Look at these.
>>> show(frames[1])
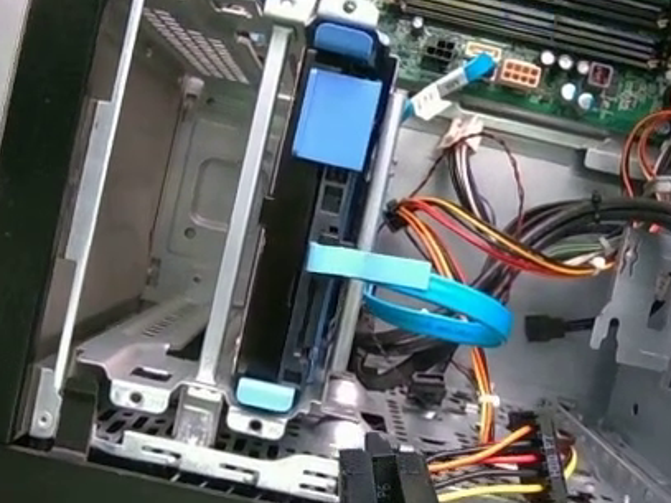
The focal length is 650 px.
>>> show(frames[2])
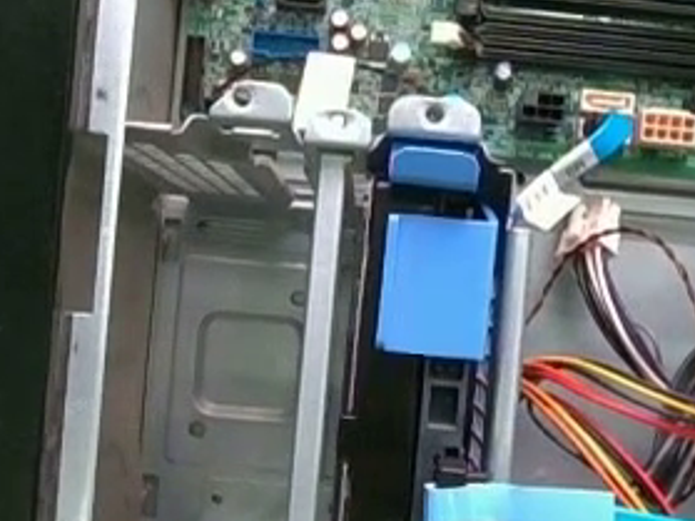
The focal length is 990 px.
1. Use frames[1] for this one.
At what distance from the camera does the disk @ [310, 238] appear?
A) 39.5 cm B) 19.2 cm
B
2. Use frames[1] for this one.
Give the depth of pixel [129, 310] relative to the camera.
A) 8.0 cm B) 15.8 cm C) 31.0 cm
C
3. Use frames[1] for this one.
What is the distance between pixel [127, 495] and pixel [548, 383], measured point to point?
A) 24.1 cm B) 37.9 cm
A
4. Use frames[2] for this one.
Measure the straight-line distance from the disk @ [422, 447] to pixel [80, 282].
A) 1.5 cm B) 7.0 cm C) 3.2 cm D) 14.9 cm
B
